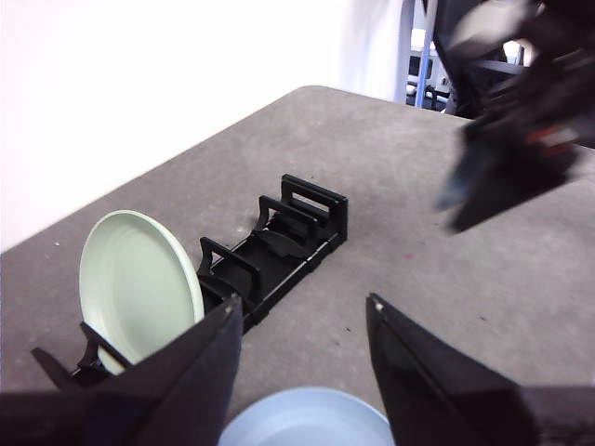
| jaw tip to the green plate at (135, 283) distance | 38.8 cm |
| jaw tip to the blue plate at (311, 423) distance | 34.5 cm |
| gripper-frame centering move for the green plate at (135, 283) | left: 18.8 cm; down: 15.5 cm |
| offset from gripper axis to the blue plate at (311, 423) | right: 0.7 cm; down: 26.8 cm |
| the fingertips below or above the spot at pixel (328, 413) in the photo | above |
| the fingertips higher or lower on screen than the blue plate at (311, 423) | higher |
